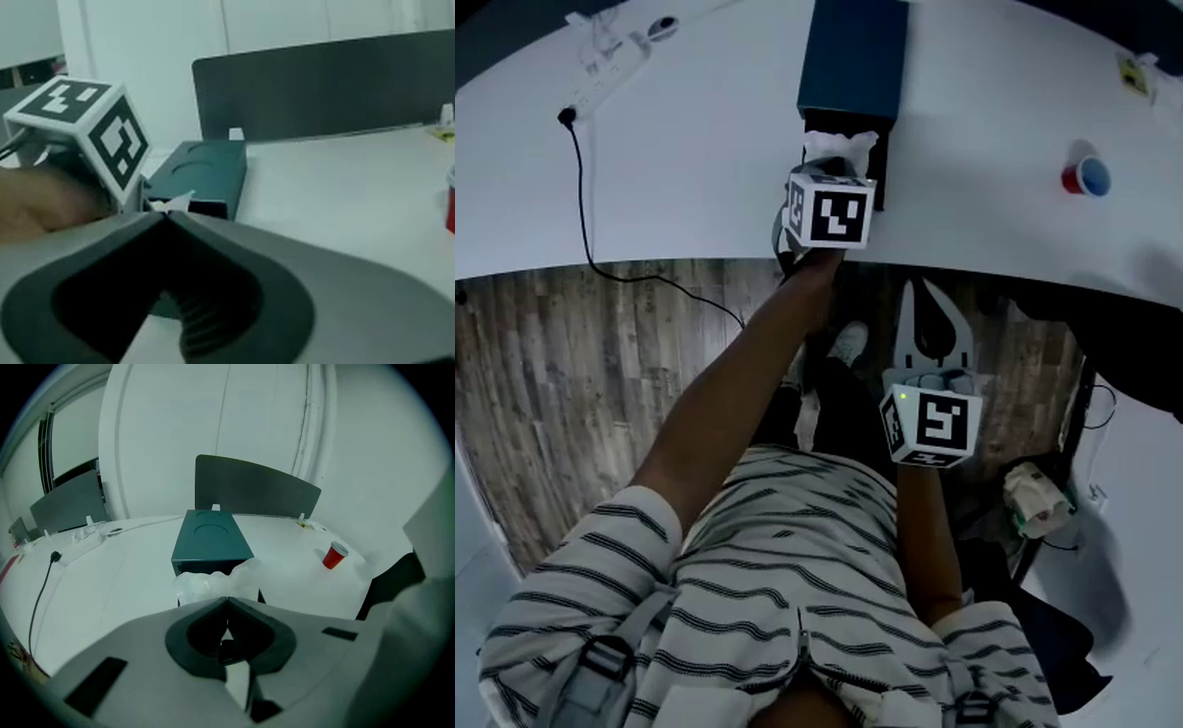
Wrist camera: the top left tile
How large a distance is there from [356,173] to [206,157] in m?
0.310

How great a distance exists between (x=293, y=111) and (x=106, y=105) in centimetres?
58.1

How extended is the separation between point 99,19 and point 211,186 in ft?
2.222

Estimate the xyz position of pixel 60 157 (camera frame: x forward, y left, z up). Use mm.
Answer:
(174, 126, 11)

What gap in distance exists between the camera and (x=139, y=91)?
76.1 centimetres

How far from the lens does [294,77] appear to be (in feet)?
2.018

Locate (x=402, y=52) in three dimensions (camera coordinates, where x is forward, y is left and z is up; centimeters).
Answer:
(56.4, -46.5, 28.9)

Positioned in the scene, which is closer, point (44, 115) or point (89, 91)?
point (44, 115)

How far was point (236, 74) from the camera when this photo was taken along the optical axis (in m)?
0.617

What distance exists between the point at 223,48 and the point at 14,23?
3.455ft

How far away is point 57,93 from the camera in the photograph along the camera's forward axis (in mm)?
155

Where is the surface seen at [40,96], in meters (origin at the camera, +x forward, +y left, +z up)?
(0.151, 0.136, 0.054)

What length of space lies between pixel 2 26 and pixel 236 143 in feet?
4.245

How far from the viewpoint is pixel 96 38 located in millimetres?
678

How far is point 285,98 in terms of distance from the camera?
644 millimetres

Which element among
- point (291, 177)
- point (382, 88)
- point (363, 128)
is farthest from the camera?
point (363, 128)

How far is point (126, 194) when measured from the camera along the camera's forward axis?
6.99 inches

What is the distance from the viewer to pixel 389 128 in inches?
26.70

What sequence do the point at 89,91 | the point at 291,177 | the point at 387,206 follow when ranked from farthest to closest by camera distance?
1. the point at 291,177
2. the point at 387,206
3. the point at 89,91

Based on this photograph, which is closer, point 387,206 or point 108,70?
point 387,206

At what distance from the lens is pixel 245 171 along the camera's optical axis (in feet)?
1.926

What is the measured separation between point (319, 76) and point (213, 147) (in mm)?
325

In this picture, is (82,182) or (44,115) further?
(82,182)
